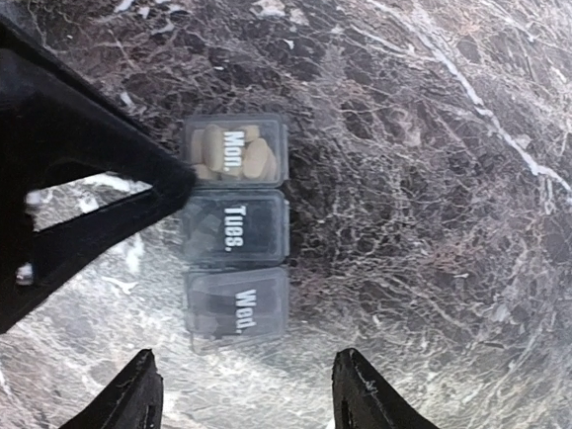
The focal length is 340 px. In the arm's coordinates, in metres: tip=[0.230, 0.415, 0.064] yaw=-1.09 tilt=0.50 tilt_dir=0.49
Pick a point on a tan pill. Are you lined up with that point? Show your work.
Tan pill: at (212, 134)
Spot straight below the gripper: (248, 338)
Error right in the image ≈ -0.013 m
Error up in the image ≈ 0.077 m
Image right, in the arm's axes = (cos(yaw), sin(yaw)) = (cos(-1.09), sin(-1.09)) = (0.462, -0.887)
Image up, in the arm's axes = (-sin(yaw), cos(yaw)) = (0.887, 0.462)
Move = error right × image right + error up × image up = -0.013 × (0.462, -0.887) + 0.077 × (0.887, 0.462) = (0.062, 0.047) m
Target = tip + move = (0.230, 0.415) + (0.062, 0.047) = (0.292, 0.462) m
Length of the move = √(0.062² + 0.047²) = 0.078 m
Lined up (within 0.02 m)? 0.078 ≥ 0.02, so no
